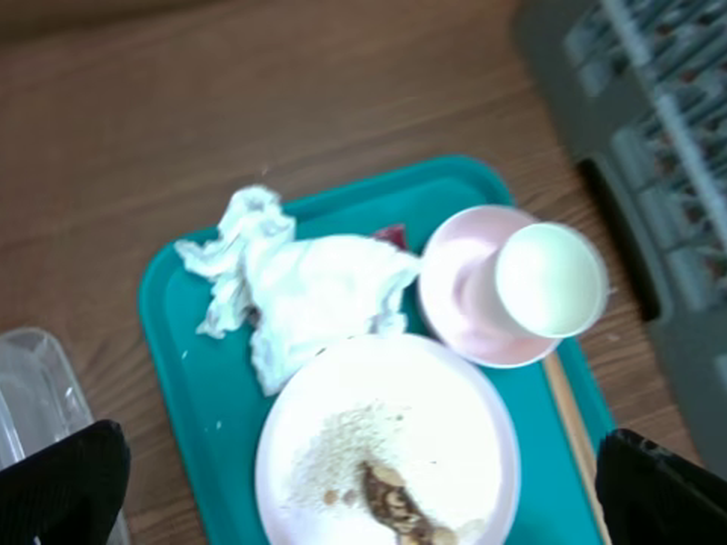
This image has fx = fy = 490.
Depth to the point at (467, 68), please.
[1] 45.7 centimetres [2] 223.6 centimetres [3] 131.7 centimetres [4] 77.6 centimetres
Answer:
[1]
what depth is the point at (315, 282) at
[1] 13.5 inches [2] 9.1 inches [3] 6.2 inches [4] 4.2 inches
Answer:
[1]
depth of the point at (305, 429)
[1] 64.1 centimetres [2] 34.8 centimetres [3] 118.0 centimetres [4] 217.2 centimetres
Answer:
[2]
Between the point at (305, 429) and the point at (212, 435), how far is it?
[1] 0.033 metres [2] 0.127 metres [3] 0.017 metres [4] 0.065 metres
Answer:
[4]
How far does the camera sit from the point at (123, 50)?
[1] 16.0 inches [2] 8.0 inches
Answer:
[1]
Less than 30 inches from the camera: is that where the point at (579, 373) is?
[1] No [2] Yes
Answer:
[2]
